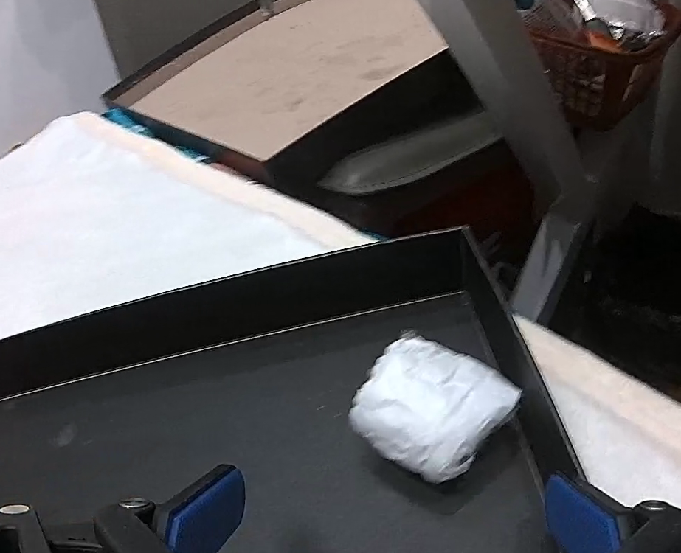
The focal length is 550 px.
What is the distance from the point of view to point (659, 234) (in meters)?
0.513

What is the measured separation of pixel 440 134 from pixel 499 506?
31.9 centimetres

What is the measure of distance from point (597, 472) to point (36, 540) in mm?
157

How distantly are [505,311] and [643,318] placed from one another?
34.6cm

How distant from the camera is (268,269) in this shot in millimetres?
209

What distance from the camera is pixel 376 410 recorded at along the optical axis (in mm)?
160

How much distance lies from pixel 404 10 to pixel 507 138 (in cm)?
24.4

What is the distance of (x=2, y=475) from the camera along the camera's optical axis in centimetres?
19.4

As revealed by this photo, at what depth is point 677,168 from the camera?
1.841ft

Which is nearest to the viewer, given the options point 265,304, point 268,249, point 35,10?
point 265,304

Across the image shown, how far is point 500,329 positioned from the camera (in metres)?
0.182

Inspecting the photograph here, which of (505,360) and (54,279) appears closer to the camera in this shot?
(505,360)

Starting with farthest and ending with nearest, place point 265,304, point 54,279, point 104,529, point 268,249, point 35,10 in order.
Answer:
point 35,10 > point 54,279 > point 268,249 > point 265,304 > point 104,529

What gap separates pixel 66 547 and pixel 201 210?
25.6 centimetres

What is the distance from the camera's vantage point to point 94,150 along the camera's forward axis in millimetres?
442

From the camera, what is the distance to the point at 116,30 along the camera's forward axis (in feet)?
1.906

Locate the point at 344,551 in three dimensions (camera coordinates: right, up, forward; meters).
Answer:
(0.000, -0.083, 0.152)

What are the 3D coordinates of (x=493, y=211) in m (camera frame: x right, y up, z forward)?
(0.141, 0.062, 0.498)

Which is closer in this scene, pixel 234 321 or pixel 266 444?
pixel 266 444

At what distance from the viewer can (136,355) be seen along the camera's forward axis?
221mm

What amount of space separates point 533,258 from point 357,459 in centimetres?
40.4

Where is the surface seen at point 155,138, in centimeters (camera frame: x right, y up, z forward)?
(-15.9, 12.1, 44.4)

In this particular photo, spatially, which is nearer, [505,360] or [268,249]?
[505,360]
